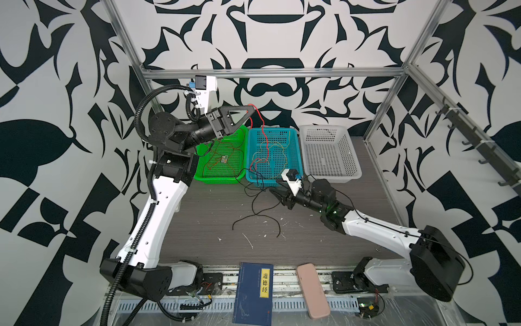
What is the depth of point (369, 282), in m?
0.642
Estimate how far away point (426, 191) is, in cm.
84.0
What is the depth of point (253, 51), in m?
0.903
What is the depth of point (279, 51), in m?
0.902
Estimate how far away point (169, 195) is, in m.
0.441
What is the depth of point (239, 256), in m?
0.822
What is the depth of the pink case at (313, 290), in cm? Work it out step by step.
Opposite edges: (303, 293), (323, 287)
True size ~ 7.3 cm
Size in the image = sqrt((323 - 303)**2 + (293 - 287)**2) = 21 px
Focal length ~ 210 px
Distance = focal length * true size / size in the image = 210 * 7.3 / 21 = 73.0 cm
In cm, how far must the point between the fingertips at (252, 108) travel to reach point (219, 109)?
7.8
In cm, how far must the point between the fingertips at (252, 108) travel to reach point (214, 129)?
10.8
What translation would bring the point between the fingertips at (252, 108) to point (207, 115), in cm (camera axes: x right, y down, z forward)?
-9.5, 2.8, -4.9
